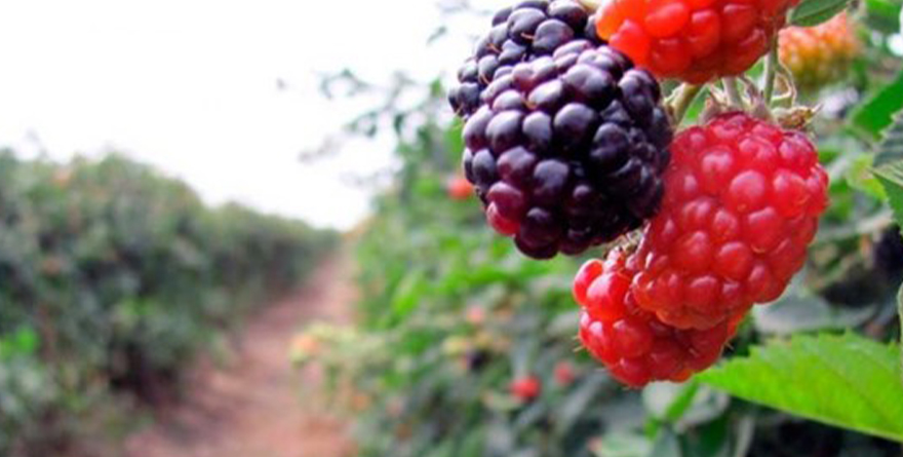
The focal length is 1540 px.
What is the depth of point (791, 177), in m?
0.165
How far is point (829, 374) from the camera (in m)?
0.208
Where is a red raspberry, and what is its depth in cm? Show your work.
Pixel: (730, 222)
Endpoints: (666, 322), (785, 131)
Apparent span = sqrt((785 - 666)**2 + (322 - 131)**2) = 225 px
Actual span ~ 2.4 cm
Depth = focal length * actual span / apparent span = 1540 * 2.4 / 225 = 16.4 cm
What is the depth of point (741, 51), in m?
0.160
